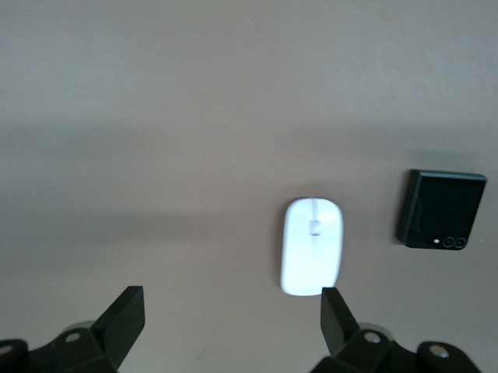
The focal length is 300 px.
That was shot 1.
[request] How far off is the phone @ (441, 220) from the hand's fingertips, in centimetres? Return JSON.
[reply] {"answer_cm": 25.3}
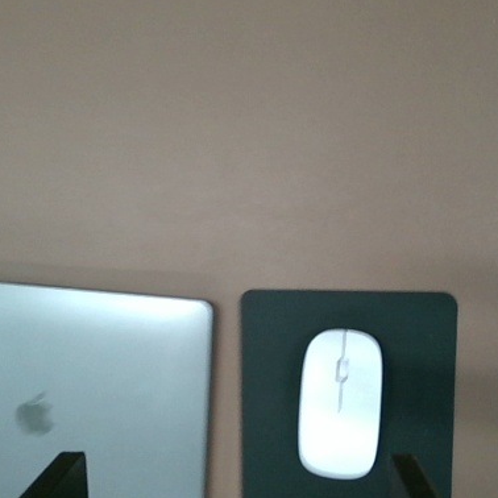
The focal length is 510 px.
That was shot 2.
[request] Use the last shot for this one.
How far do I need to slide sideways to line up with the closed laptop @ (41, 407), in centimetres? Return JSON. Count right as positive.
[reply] {"right_cm": -18.4}
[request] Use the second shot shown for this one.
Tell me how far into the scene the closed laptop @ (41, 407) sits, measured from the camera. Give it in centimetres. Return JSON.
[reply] {"answer_cm": 43.2}
